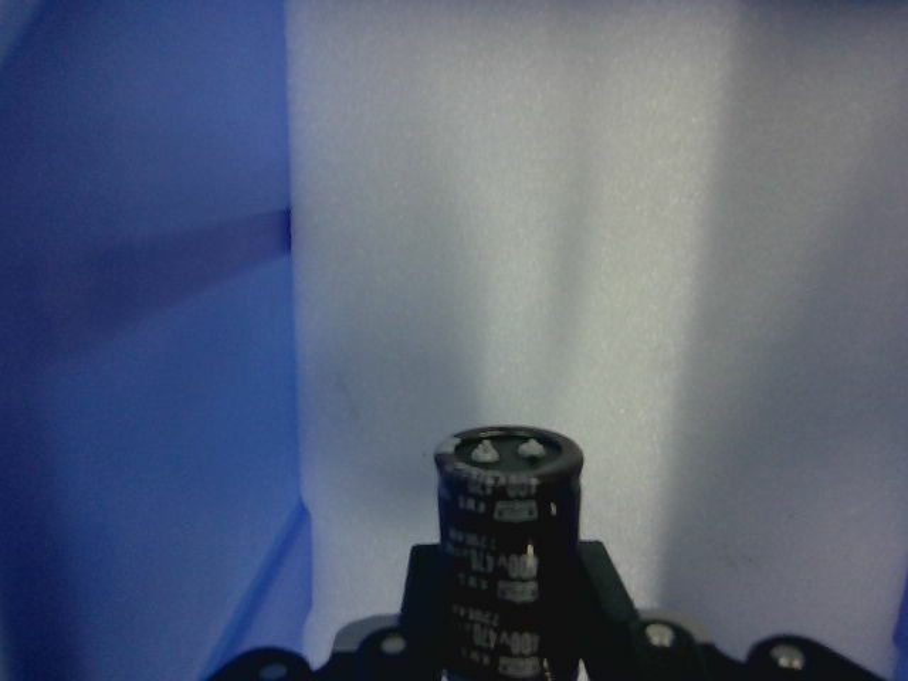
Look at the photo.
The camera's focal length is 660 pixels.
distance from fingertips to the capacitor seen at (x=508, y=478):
0.049 m
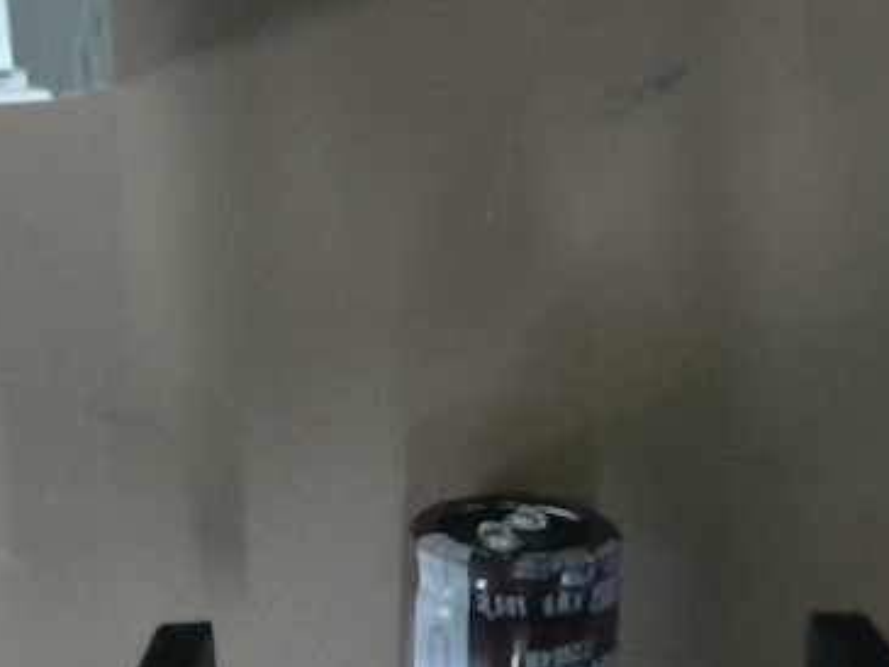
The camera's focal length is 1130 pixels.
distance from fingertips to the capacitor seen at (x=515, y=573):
0.020 m
